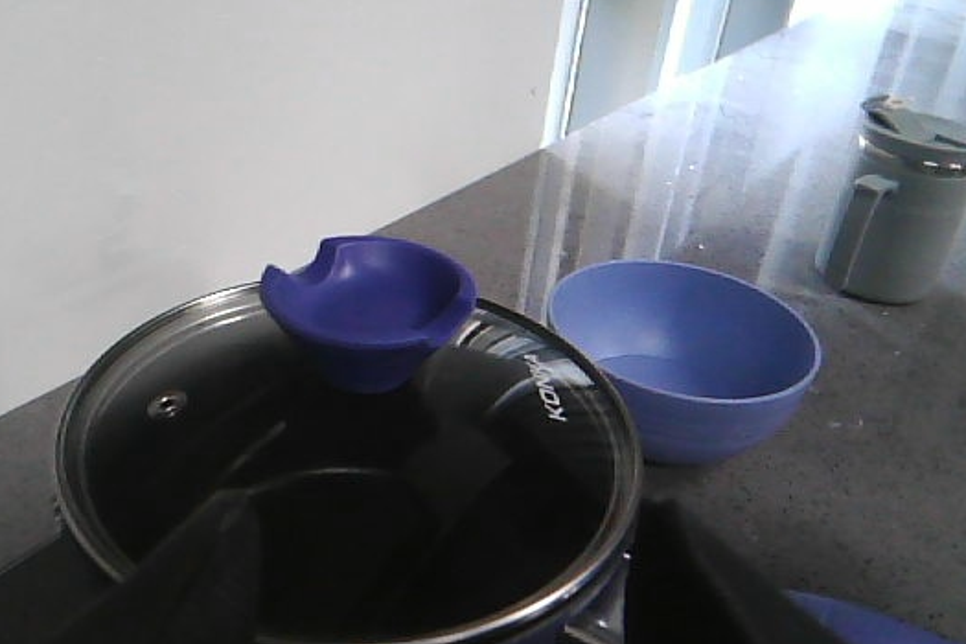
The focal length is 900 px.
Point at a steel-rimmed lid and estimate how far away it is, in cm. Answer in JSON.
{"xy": [440, 510], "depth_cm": 24.0}
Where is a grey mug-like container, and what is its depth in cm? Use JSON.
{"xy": [902, 203], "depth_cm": 64.1}
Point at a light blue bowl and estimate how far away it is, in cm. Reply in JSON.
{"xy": [711, 359], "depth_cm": 56.2}
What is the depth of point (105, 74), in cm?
46.4
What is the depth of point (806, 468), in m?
0.503
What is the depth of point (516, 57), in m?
0.799
